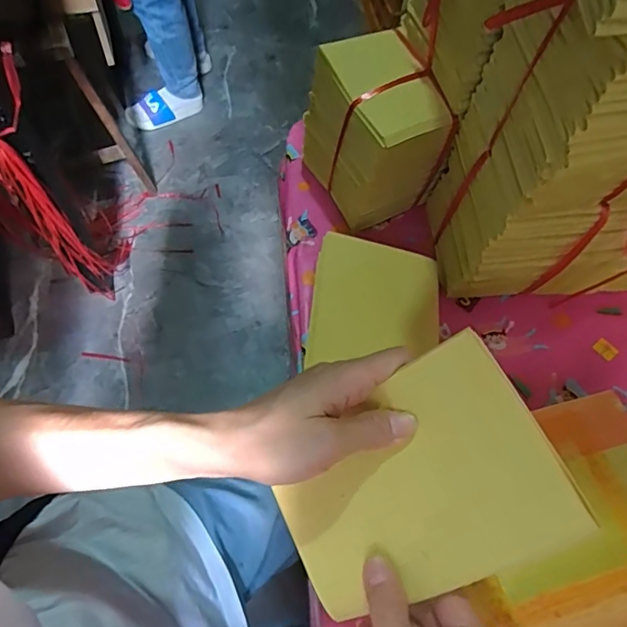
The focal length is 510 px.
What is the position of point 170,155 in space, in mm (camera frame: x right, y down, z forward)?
(-433, -480, 1543)

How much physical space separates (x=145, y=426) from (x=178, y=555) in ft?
0.951

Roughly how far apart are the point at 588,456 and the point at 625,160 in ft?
0.761

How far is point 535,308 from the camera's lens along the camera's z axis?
1.702 feet

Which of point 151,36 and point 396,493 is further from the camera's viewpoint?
point 151,36

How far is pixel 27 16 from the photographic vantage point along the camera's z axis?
3.510ft

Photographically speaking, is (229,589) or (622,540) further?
(229,589)

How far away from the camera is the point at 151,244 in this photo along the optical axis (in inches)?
55.05

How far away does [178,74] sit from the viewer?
144.8 cm

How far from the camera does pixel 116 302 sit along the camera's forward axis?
1.298 metres

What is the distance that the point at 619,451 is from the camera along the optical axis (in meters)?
0.417

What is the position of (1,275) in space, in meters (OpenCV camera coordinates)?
(-0.814, -0.099, 1.331)

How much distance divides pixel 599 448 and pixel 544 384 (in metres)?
0.082

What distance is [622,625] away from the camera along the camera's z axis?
35.3 cm

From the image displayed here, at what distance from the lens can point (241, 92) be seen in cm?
171.4

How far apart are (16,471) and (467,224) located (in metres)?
0.390

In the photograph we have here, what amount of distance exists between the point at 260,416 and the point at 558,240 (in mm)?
299

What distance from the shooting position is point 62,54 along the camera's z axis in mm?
1096

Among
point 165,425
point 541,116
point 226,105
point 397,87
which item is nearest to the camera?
point 165,425

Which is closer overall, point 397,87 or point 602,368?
point 397,87

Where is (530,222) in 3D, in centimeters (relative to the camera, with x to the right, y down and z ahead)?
(16.6, -6.9, 38.8)

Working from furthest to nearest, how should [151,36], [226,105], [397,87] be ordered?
[226,105] > [151,36] > [397,87]

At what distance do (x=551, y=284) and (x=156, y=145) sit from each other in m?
1.343
